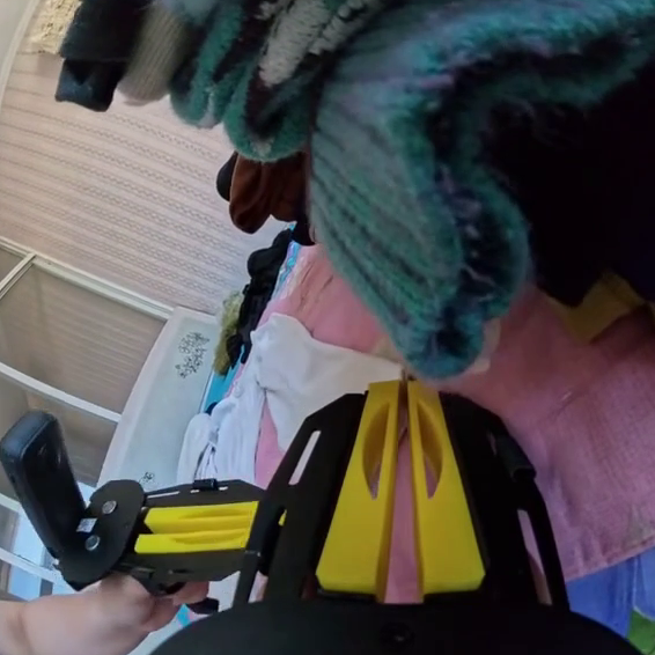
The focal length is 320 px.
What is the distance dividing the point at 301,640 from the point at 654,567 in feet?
0.339

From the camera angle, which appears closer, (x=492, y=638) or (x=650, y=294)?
(x=492, y=638)

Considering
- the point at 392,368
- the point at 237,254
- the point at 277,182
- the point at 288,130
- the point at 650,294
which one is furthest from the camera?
the point at 237,254

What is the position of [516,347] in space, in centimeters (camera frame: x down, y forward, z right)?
(0.7, 12.6, 8.2)

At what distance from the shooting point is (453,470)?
7.3 centimetres

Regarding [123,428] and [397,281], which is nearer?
[397,281]

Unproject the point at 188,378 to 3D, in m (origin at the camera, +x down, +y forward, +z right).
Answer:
(0.300, 2.031, -0.908)

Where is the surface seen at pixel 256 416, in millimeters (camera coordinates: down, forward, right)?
(160, 595, -137)

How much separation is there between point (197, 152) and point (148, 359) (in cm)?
128.7

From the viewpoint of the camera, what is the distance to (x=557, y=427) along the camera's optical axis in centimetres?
9.4

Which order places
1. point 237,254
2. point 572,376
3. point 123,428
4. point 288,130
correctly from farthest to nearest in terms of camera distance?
point 237,254 > point 123,428 > point 288,130 > point 572,376

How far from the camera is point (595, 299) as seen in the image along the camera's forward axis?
8.2cm

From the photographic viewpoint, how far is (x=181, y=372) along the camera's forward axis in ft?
6.738

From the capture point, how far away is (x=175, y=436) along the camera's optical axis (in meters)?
1.734

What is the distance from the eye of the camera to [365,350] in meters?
0.281

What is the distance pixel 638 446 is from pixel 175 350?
238.6 centimetres

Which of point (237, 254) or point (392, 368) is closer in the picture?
point (392, 368)

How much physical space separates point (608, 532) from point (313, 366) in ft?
1.103

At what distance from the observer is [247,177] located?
384 mm

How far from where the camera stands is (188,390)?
77.76 inches

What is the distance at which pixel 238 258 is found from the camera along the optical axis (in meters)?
2.222

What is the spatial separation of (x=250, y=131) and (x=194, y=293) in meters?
2.457

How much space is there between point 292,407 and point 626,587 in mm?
366
